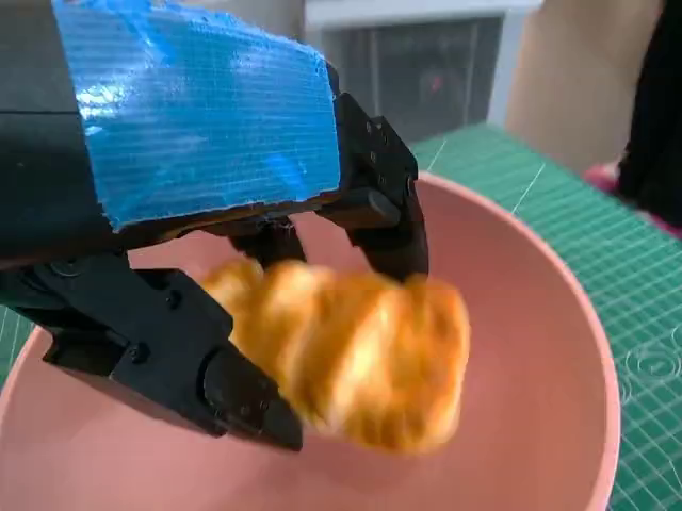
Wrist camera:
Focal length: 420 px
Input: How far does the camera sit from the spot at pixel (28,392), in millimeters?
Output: About 136 millimeters.
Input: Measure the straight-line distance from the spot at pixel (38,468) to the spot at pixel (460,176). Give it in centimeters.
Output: Approximately 33.7 centimeters.
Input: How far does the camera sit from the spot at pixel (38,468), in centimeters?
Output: 13.2 centimeters from the camera.
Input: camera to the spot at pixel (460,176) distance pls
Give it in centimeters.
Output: Maybe 36.4 centimeters.
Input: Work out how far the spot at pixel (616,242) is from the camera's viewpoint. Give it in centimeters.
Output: Around 29.0 centimeters.
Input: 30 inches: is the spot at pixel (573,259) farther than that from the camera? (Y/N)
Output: N
